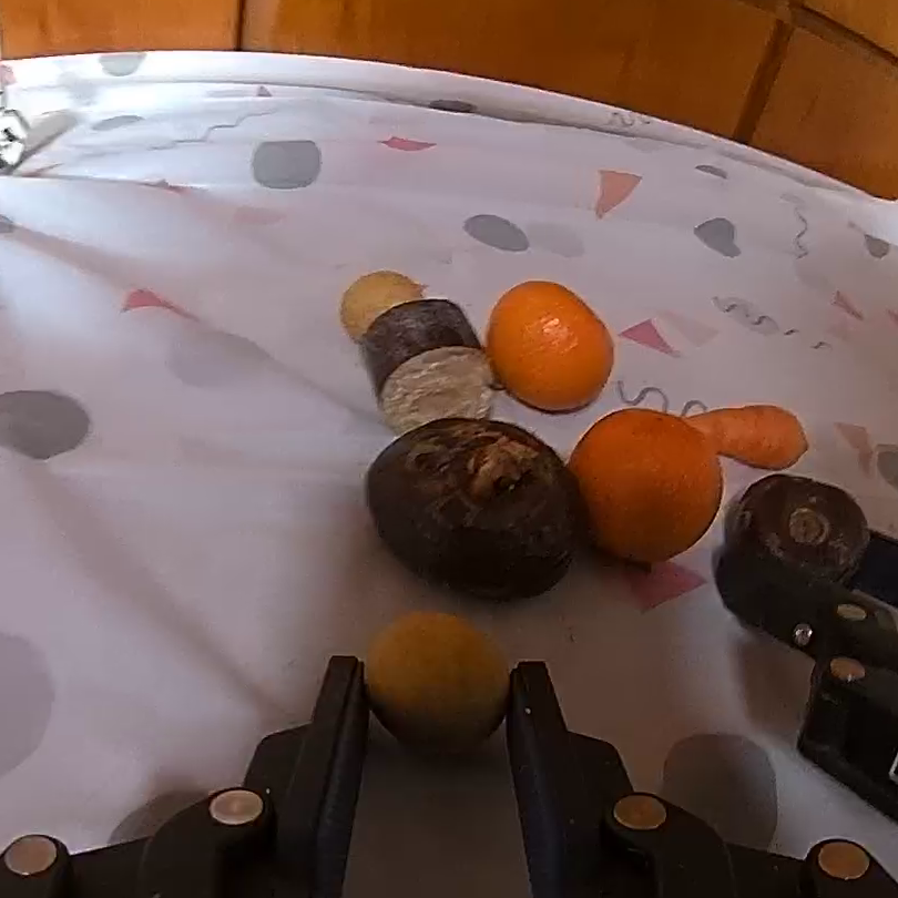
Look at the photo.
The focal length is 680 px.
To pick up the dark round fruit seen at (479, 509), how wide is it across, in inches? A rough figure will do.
It's about 2 inches across.
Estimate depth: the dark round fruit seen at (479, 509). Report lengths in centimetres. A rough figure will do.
Around 14 centimetres.
